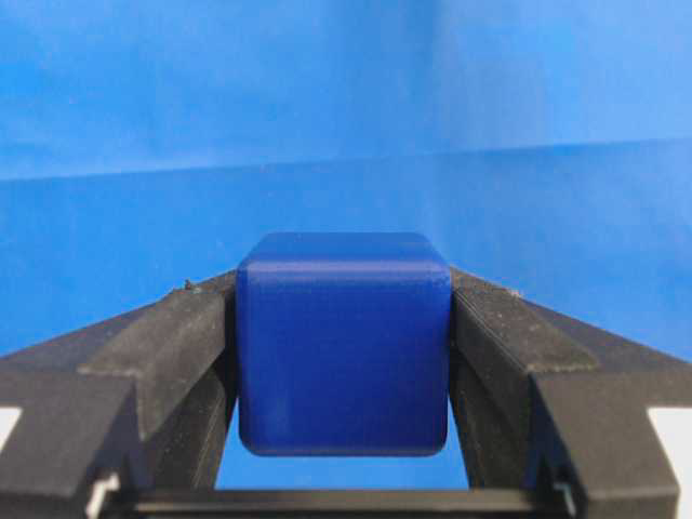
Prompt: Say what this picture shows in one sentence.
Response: The picture shows a dark blue block between two black gripper fingers, in front of a bright blue surface.

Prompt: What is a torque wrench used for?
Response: A torque wrench is used to tighten a nut or bolt to a chosen torque.

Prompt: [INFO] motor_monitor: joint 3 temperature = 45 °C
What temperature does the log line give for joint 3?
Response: The log gives 45 °C for joint 3.

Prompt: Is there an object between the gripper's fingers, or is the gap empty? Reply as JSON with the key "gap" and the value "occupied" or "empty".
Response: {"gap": "occupied"}

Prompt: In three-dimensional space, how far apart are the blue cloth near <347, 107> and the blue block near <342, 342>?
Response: 24.7 cm

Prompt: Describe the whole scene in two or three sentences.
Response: A dark blue block sits between the two black fingers of a gripper. Behind it is a lighter blue surface that looks like cloth or sheeting, with a line running across it. Nothing else is lying on the surface in view.

